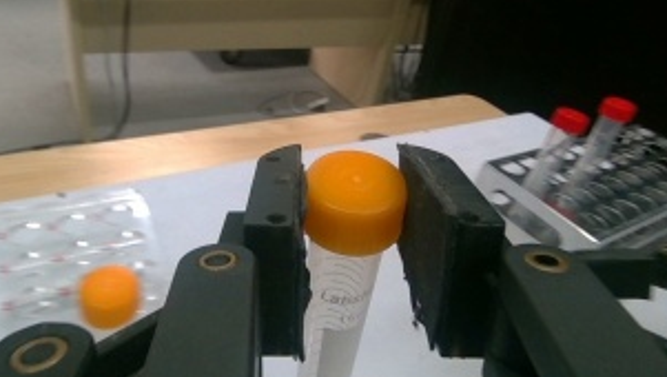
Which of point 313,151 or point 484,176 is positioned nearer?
point 484,176

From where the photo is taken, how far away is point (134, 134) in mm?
1636

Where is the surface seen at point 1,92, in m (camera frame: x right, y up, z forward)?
(-1.286, 0.373, 1.749)

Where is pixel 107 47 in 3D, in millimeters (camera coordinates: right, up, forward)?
(-684, 426, 1394)

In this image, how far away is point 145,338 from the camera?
0.228ft

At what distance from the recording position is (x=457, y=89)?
5.281 ft

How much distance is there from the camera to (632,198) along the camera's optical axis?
0.389 meters

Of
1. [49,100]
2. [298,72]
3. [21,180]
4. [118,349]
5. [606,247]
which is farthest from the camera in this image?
[298,72]

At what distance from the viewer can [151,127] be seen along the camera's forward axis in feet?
5.542

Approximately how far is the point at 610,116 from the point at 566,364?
14.92 inches

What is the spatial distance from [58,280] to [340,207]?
0.189 meters

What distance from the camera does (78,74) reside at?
1435 mm

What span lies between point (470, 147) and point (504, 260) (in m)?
0.519

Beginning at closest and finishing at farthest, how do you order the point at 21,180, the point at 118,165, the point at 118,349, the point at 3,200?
1. the point at 118,349
2. the point at 3,200
3. the point at 21,180
4. the point at 118,165

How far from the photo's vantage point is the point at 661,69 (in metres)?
1.066

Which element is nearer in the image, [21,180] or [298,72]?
[21,180]

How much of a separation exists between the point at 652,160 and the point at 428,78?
1.200m

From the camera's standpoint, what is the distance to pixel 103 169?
1.436 ft

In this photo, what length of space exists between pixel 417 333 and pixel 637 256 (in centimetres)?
14.6

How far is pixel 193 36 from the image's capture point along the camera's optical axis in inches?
59.88

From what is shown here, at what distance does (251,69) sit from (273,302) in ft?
7.634

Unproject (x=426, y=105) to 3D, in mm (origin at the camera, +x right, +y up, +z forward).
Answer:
(132, 120, 701)

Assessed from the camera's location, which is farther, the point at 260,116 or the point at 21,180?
the point at 260,116
